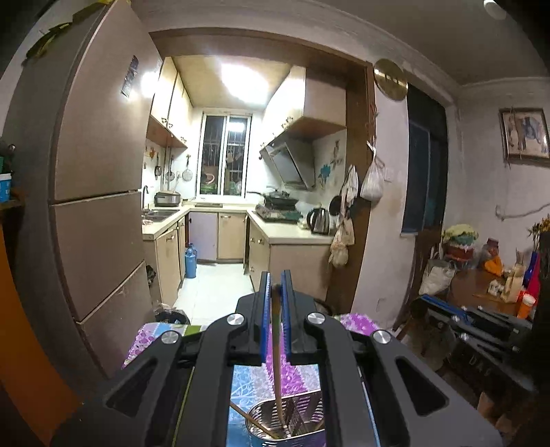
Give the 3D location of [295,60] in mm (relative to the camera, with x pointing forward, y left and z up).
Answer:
(1153, -137, 1193)

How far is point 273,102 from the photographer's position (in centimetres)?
228.2

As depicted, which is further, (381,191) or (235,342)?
(381,191)

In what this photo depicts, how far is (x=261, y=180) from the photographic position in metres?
3.234

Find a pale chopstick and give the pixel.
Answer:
(277, 347)

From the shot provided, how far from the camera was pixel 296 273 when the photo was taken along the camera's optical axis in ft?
5.111

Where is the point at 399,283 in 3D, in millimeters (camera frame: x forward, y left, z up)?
(1516, -1035, -469)

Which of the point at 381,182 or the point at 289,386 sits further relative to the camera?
the point at 381,182

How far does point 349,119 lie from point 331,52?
541 millimetres

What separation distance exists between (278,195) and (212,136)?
1.754 meters

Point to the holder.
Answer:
(272, 421)

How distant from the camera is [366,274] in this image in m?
1.374

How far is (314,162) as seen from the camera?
2.071 meters

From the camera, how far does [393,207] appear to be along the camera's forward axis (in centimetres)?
133.4

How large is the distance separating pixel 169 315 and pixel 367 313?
4.891ft

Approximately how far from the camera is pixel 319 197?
1970 mm

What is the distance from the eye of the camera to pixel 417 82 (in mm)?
1235

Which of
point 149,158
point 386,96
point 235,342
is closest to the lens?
point 235,342

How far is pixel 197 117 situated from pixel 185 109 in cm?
61.5
